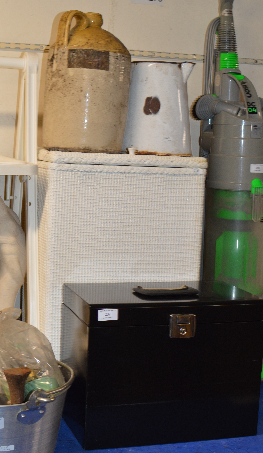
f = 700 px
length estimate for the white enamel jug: 0.24m
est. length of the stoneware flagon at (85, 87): 0.34m
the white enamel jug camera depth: 1.84m
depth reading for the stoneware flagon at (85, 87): 1.72m
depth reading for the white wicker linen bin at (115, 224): 1.76m
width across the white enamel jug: 0.16m
